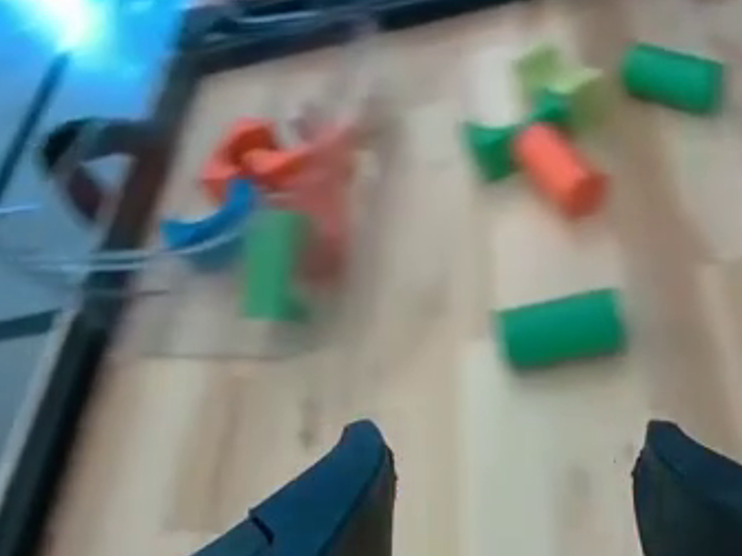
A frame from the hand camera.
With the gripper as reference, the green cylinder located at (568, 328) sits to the right.
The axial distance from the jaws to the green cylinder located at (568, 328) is 231 mm.
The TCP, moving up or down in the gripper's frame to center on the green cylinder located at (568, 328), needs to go 59 mm down.
